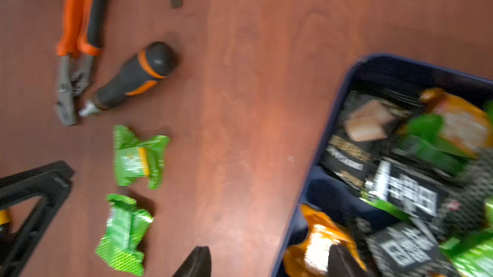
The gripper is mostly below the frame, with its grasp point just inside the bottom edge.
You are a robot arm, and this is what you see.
is the green packet seen at (139, 156) left of the jaws
Yes or no?
Yes
find the forward offset of the green packet seen at (139, 156) from the fingertips along the approach axis
Answer in inches. Digits only.
5.7
